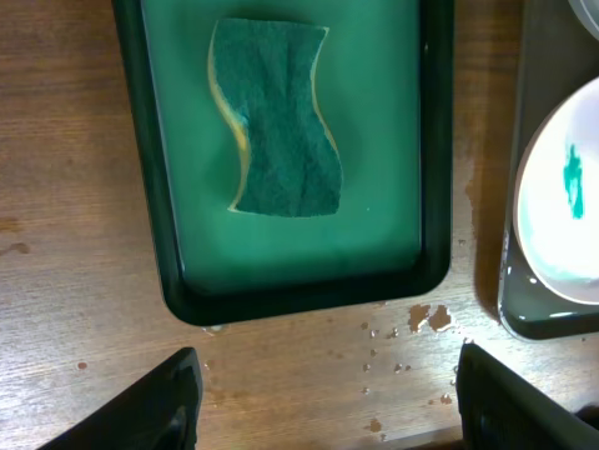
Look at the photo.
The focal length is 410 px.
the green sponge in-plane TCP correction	Left: 39 mm / up: 60 mm
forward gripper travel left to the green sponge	182 mm
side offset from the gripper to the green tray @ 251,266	Left: 57 mm
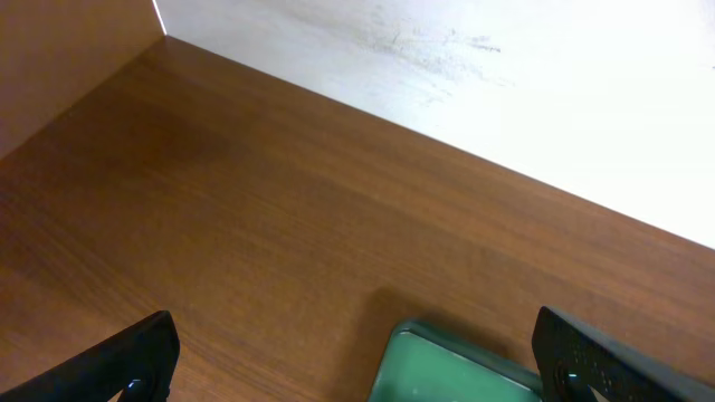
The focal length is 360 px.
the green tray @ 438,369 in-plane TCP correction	Right: 86 mm / down: 261 mm
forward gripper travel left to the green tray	200 mm
